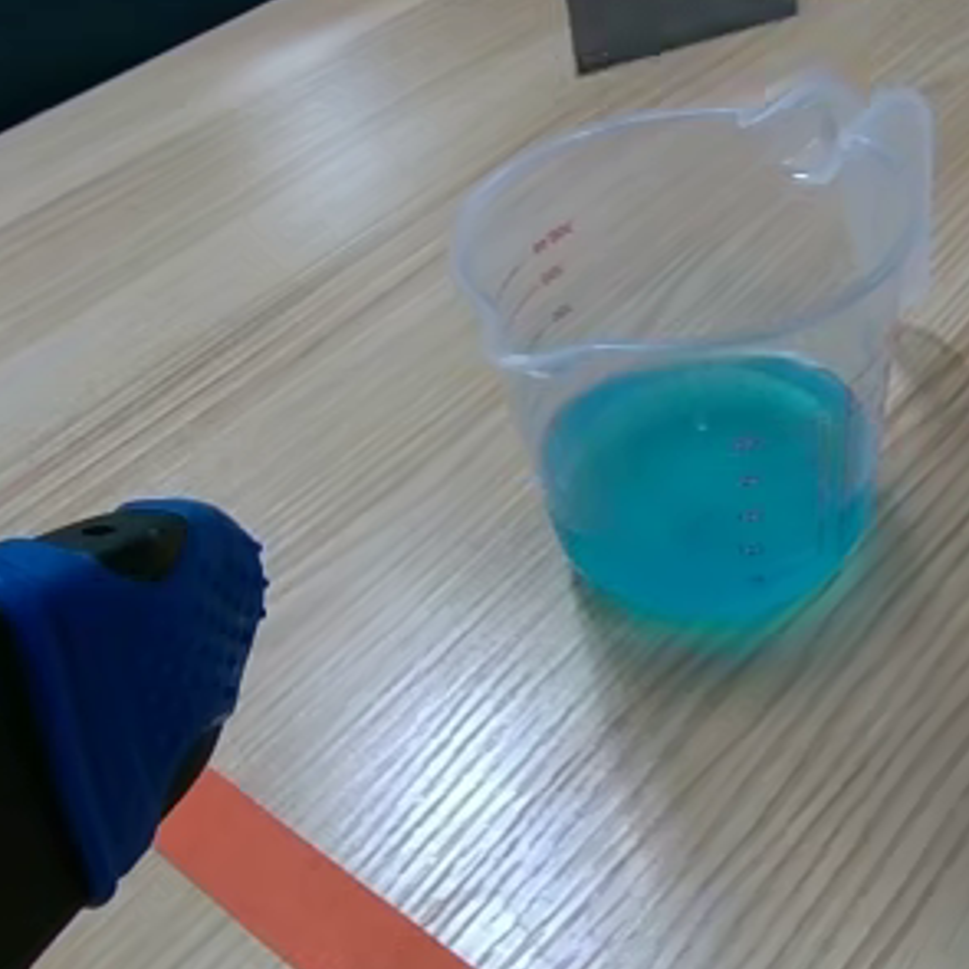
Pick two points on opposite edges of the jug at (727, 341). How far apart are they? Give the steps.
Actual size ≈ 11.4 cm
Edge pixels: (674, 112), (788, 605)
Size in pixels = √((788 − 674)² + (605 − 112)²) = 506 px
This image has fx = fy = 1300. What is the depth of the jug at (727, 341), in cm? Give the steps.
Distance = focal length × actual size ÷ size in pixels = 1300 × 11.4 ÷ 506 = 29.3 cm
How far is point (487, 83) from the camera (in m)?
0.510
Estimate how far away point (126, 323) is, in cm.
41.0
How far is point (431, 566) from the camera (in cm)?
31.6
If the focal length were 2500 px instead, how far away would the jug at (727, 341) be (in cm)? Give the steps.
Distance = focal length × actual size ÷ size in pixels = 2500 × 11.4 ÷ 506 = 56.3 cm
